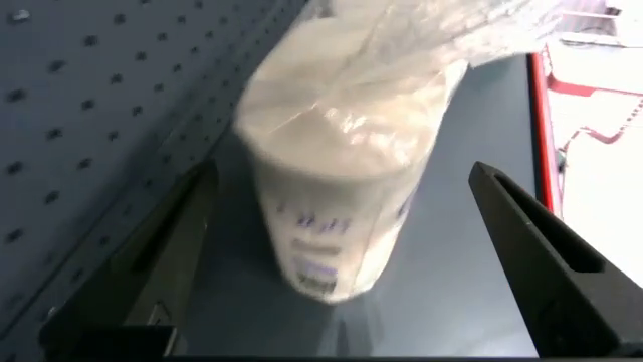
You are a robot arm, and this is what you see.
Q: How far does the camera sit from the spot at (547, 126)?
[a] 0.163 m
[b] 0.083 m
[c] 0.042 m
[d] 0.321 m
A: d
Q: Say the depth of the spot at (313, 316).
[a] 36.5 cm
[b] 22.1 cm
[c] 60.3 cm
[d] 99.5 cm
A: b
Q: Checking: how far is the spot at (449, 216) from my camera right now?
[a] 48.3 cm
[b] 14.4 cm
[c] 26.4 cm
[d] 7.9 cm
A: c
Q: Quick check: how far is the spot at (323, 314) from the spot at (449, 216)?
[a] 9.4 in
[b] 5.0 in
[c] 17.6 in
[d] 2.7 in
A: b
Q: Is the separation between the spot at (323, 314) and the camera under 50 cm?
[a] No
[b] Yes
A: b
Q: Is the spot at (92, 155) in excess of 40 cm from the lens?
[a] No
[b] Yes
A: a
